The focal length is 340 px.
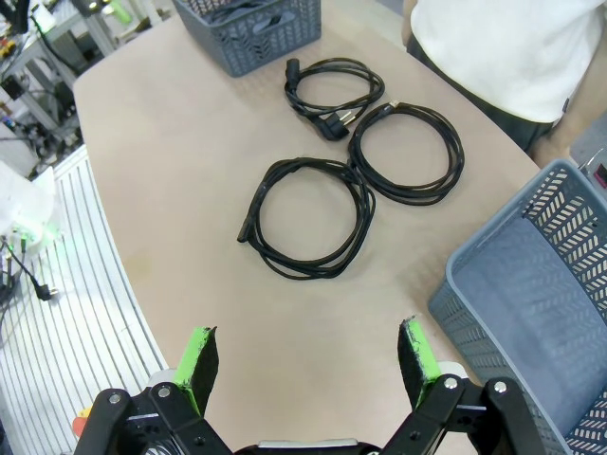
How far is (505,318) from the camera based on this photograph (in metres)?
0.36

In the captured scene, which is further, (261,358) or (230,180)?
(230,180)

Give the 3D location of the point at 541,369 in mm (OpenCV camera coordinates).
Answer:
(296, 169, 332)

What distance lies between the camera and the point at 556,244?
376 millimetres

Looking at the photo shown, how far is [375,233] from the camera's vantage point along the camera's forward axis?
43.0 centimetres

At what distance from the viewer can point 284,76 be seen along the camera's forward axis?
56.1 centimetres

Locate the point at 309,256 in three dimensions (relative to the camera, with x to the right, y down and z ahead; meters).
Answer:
(0.007, 0.028, 0.428)

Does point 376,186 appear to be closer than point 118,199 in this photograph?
Yes

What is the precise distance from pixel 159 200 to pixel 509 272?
0.51 m

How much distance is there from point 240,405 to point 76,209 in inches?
24.15

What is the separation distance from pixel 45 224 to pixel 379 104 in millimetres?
773

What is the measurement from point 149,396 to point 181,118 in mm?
550

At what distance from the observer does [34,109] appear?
1445mm

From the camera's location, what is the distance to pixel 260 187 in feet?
1.50

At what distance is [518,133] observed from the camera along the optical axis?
19.43 inches

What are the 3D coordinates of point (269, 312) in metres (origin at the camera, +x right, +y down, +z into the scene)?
(-0.041, 0.095, 0.406)

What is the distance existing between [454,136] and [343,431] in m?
0.42

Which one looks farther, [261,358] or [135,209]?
[135,209]

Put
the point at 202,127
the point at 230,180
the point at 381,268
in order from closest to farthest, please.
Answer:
the point at 381,268
the point at 230,180
the point at 202,127

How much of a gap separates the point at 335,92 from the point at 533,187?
350mm

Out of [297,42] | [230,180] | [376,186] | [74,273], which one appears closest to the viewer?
[376,186]

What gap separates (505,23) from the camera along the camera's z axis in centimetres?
36.2

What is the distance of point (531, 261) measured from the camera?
0.39 meters
